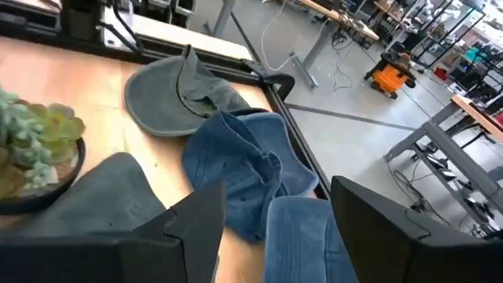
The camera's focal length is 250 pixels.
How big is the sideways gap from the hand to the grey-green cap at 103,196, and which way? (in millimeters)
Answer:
It comes to 153 mm left.
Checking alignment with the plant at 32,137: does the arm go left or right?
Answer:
Easy: left.
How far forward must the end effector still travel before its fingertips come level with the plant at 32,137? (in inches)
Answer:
The plant at 32,137 is 3.9 in ahead.
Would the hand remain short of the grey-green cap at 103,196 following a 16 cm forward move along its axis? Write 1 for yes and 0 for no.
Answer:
0
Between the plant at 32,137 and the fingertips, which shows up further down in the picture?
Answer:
The fingertips are further down in the picture.
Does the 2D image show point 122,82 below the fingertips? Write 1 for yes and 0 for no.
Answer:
0.
